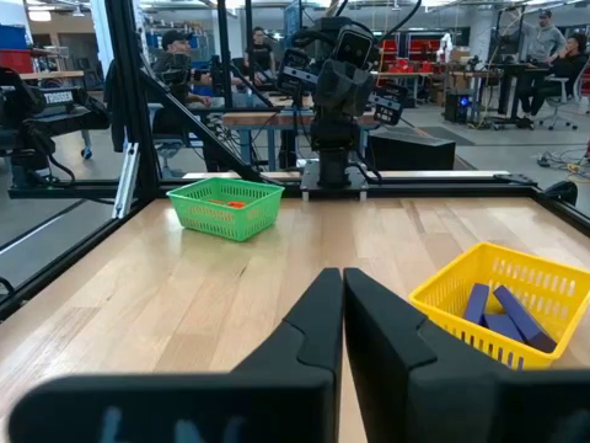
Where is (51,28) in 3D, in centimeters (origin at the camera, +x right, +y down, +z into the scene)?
(-253.5, -200.3, 414.6)

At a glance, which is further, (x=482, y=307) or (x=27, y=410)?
(x=482, y=307)

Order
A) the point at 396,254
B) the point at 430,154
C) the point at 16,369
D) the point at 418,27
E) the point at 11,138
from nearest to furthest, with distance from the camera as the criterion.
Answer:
1. the point at 16,369
2. the point at 396,254
3. the point at 11,138
4. the point at 430,154
5. the point at 418,27

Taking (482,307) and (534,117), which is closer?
(482,307)

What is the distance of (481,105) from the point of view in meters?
5.430

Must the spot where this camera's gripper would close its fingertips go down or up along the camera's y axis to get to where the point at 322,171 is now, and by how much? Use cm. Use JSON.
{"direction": "up", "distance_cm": 11.1}

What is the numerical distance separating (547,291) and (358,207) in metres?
0.357

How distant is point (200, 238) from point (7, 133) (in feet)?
1.466

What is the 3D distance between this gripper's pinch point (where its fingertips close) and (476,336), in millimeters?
228

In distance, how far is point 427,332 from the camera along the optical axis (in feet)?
0.224

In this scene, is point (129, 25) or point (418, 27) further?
point (418, 27)

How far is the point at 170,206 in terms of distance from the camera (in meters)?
0.727

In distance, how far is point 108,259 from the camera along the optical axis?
0.533 m

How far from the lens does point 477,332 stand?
0.288 metres

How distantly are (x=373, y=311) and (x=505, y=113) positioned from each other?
6269mm

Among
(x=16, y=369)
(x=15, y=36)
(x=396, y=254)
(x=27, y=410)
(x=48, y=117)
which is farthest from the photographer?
(x=15, y=36)

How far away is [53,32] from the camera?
4171 mm

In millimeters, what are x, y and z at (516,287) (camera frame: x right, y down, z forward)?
(223, 66, 388)

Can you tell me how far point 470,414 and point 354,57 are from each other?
23.84 inches

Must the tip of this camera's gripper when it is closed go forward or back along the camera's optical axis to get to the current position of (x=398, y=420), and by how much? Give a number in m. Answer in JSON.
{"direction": "back", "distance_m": 0.046}

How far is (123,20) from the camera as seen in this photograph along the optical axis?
661 mm

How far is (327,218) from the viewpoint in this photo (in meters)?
0.644

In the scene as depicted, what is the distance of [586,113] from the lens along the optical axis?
5.430 meters

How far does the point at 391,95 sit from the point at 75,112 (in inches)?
27.75

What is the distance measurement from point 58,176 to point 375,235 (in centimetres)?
67.9

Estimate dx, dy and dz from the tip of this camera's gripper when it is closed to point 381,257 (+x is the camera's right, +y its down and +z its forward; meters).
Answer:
(0.099, 0.029, 0.403)

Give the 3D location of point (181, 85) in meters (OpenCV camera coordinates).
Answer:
(-0.550, -0.661, 1.934)
